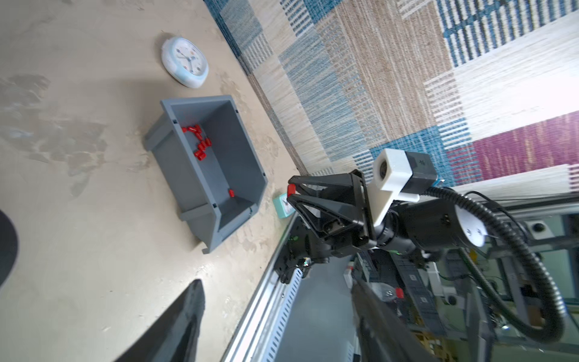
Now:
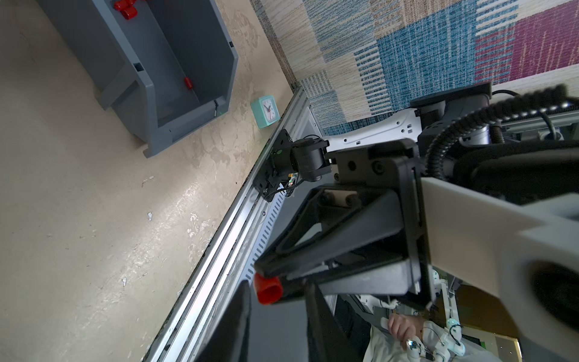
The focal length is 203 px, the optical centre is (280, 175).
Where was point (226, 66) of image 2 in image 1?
[259, 185]
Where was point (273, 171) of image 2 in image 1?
[291, 255]
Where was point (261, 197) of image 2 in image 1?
[280, 280]
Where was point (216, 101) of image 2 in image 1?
[251, 208]
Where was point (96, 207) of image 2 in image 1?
[167, 293]
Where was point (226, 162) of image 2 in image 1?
[254, 250]
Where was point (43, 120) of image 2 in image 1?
[148, 233]
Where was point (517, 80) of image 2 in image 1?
[489, 180]
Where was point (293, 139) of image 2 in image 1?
[307, 226]
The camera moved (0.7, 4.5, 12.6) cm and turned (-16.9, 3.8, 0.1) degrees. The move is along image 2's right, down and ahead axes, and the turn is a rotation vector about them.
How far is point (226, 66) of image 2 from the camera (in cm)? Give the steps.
In image 1: (259, 185)
Lens distortion: small, but non-square pixels can throw off triangulation
Depth ≈ 31.3 cm
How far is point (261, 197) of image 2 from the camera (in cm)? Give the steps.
In image 1: (280, 280)
Lens distortion: small, but non-square pixels can throw off triangulation
Depth ≈ 46.1 cm
